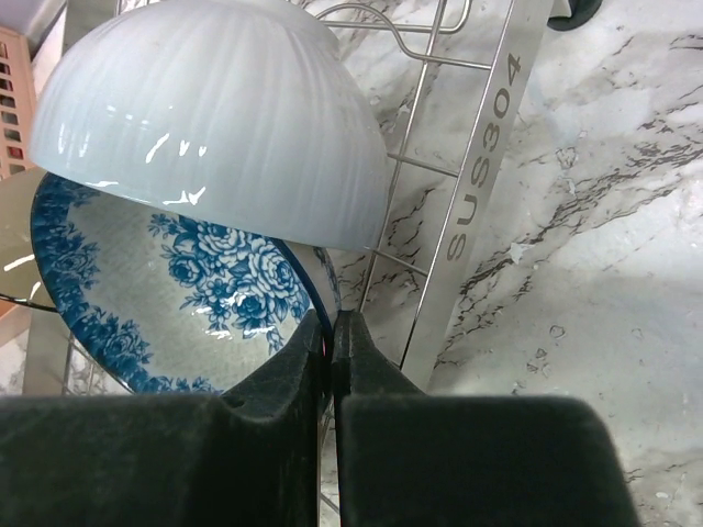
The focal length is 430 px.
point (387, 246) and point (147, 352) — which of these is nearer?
point (147, 352)

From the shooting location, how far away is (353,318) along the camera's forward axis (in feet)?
0.434

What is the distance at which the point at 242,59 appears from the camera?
0.353 ft

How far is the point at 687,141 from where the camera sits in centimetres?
15.4

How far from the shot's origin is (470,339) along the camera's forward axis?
0.660 feet

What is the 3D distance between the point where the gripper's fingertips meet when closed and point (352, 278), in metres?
0.090

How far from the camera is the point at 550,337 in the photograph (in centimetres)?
18.1

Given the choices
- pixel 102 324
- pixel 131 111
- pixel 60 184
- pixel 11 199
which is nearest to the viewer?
pixel 131 111

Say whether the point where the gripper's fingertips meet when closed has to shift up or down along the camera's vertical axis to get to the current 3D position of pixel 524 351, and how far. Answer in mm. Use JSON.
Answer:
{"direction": "down", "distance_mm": 19}

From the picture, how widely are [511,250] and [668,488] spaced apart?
0.346 feet

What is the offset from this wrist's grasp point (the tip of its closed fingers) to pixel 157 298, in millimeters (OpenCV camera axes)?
(-76, -4, 33)

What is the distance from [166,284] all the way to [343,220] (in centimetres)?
9.9

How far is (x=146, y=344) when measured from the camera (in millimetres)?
181

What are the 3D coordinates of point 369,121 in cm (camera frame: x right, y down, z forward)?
(0.5, -4.5, 13.5)

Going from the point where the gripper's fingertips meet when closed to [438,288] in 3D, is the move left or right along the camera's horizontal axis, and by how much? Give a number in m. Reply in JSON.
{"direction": "right", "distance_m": 0.034}

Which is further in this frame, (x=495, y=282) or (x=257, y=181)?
(x=495, y=282)

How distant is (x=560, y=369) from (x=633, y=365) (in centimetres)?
2.6

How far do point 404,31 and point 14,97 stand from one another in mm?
468

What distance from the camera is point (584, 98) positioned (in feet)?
0.565

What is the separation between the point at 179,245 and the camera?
0.179 meters

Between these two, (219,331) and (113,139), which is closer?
(113,139)

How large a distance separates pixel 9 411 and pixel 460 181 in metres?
0.115

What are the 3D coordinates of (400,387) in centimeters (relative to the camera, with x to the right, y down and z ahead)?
(0.9, 2.3, 8.3)

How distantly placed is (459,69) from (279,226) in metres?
0.140

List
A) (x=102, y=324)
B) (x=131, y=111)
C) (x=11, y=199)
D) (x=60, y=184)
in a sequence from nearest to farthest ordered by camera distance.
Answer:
(x=131, y=111) → (x=60, y=184) → (x=102, y=324) → (x=11, y=199)

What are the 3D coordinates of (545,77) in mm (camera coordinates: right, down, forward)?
(81, -79, 180)

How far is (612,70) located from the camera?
166 mm
